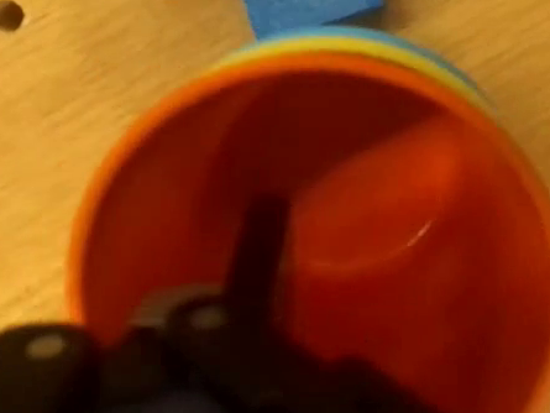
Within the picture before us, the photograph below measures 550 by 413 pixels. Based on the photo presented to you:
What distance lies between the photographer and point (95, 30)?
0.866ft

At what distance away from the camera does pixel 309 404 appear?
0.306ft

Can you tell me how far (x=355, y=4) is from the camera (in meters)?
0.220

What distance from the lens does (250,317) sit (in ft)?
0.391

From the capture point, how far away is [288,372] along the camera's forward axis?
10.1 cm

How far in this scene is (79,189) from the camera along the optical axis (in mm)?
278
